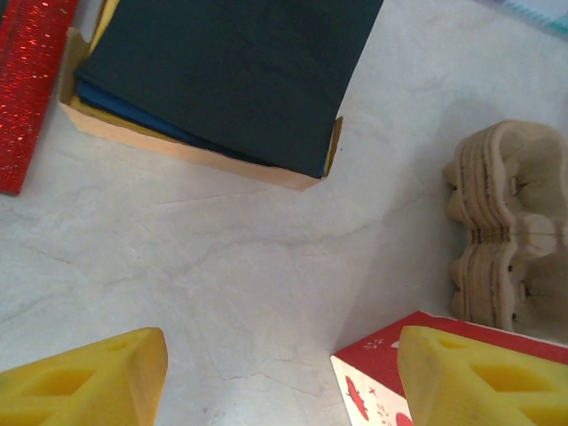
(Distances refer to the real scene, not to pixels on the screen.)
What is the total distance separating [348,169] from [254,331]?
7.24 inches

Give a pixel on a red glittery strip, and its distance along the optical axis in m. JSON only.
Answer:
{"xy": [27, 89], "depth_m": 0.253}

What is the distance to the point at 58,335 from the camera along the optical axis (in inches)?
10.54

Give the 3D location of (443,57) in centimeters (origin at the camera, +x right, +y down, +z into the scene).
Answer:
(19.9, -19.0, 41.8)

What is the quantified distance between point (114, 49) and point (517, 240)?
1.239ft

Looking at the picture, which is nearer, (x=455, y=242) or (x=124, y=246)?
(x=124, y=246)

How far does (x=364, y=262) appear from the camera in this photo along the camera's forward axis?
0.35 metres

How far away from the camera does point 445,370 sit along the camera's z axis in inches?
2.70

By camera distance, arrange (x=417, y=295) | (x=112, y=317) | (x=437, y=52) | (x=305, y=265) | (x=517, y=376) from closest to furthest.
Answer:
(x=517, y=376)
(x=112, y=317)
(x=305, y=265)
(x=417, y=295)
(x=437, y=52)

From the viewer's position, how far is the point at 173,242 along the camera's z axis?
301 mm

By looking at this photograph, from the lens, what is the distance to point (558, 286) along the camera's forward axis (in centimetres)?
32.8

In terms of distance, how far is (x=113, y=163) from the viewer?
29.4cm

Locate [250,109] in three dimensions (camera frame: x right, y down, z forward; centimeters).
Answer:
(-2.3, -8.7, 29.0)

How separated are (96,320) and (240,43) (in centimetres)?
25.9

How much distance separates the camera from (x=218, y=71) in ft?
0.95

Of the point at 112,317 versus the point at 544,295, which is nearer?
the point at 112,317

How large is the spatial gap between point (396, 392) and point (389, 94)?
300 mm

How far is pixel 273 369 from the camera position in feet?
1.03
